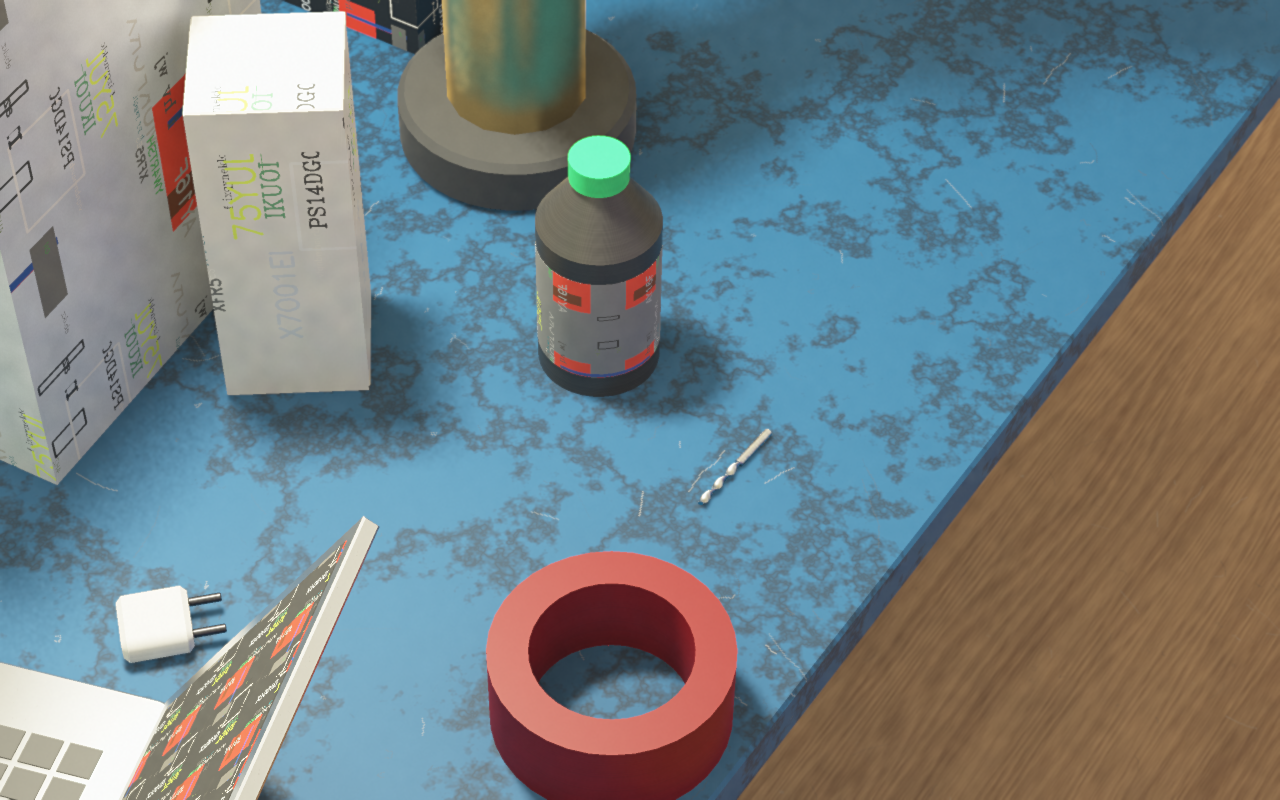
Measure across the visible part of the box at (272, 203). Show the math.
Physical size: about 7.8 cm
Edges: (198, 211), (361, 195)
Size in the image = sqrt((361 - 198)^2 + (211 - 195)^2) = 164 px
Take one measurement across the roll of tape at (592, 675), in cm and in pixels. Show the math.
Physical size: about 11.1 cm
Edges: (487, 675), (735, 675)
Size in the image = 735 - 487 = 248 px
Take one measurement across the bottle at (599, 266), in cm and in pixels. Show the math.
Physical size: about 6.2 cm
Edges: (536, 266), (661, 266)
Size in the image = 661 - 536 = 125 px
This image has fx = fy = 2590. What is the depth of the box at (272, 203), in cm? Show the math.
Depth = focal length * physical size / size in the image = 2590 * 7.8 / 164 = 123.2 cm
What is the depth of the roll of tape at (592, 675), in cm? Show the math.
Depth = focal length * physical size / size in the image = 2590 * 11.1 / 248 = 115.9 cm
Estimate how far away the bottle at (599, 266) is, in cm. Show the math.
Depth = focal length * physical size / size in the image = 2590 * 6.2 / 125 = 128.5 cm
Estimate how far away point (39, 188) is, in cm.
118.1
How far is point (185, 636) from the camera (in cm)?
121.6
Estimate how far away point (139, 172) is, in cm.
125.7
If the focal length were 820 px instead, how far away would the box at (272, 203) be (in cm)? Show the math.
Depth = focal length * physical size / size in the image = 820 * 7.8 / 164 = 39.0 cm
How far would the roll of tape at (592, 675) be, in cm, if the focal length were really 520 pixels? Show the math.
Depth = focal length * physical size / size in the image = 520 * 11.1 / 248 = 23.3 cm
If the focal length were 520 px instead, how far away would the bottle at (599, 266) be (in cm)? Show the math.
Depth = focal length * physical size / size in the image = 520 * 6.2 / 125 = 25.8 cm
